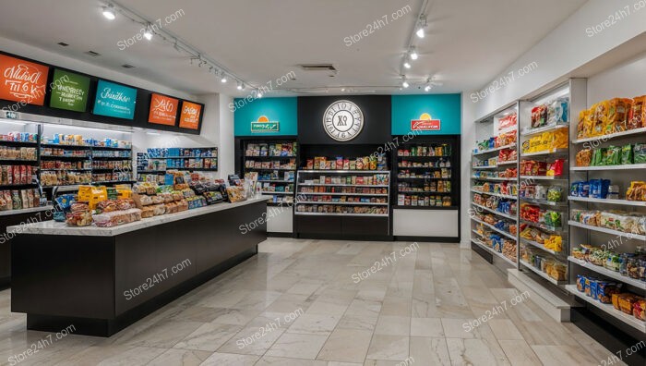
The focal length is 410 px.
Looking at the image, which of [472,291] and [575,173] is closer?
[575,173]

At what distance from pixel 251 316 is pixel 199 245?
4.62 feet

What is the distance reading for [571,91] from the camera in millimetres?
4508

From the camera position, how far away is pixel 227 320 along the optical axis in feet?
14.0

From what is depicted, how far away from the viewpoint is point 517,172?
6070 mm

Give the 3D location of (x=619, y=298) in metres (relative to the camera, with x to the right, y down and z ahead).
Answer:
(2.56, 0.99, 3.53)

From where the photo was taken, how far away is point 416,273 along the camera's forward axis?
20.7ft

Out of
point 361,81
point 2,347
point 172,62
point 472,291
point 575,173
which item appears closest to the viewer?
point 2,347

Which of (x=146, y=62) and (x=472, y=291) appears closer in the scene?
(x=472, y=291)

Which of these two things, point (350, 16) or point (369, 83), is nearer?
point (350, 16)

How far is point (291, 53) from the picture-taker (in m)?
6.07

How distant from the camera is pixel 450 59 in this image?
6262 millimetres

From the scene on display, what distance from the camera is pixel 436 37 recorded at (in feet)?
17.3

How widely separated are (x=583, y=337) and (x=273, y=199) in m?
7.08

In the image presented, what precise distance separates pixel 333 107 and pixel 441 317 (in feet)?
19.9

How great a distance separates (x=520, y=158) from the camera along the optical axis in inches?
236

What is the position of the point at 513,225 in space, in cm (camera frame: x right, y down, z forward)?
(291, 64, 625)

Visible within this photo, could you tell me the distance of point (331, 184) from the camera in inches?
374

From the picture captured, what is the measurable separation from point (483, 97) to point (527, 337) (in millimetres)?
5408

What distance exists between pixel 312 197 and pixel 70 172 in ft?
16.2

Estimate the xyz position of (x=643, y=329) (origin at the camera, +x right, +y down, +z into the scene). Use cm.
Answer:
(245, 112, 312)

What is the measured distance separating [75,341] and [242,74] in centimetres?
512

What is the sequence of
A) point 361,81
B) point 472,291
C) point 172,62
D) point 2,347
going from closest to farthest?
point 2,347, point 472,291, point 172,62, point 361,81
